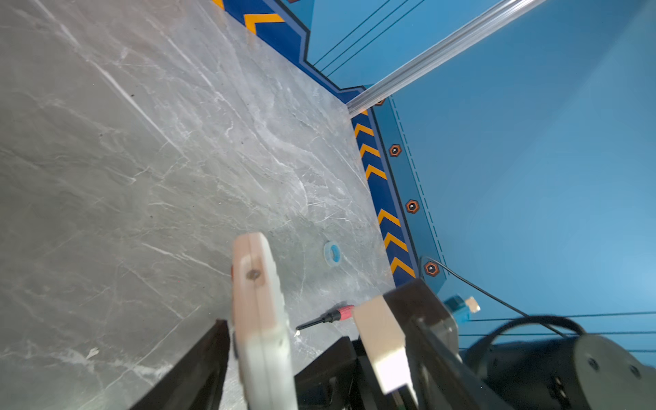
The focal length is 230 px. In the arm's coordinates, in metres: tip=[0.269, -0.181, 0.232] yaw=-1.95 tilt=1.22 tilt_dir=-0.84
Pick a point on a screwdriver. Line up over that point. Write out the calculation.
Screwdriver: at (328, 316)
Where the gripper would land: (129, 341)
Gap right in the image ~ 0.295 m
Gap up in the image ~ 0.039 m
Image right, in the arm's axes = (cos(yaw), sin(yaw)) = (cos(-1.95), sin(-1.95)) = (-0.370, -0.929)
Image up, in the arm's axes = (-sin(yaw), cos(yaw)) = (0.929, -0.370)
Move = gap right * image right + gap up * image up = 0.295 * (-0.370, -0.929) + 0.039 * (0.929, -0.370) = (-0.073, -0.288) m
Target = tip + move = (0.269, -0.181) + (-0.073, -0.288) = (0.196, -0.469) m
Length of the move = sqrt((-0.073)**2 + (-0.288)**2) = 0.297 m
Lined up before the move (within 0.02 m)? 0.297 >= 0.02, so no
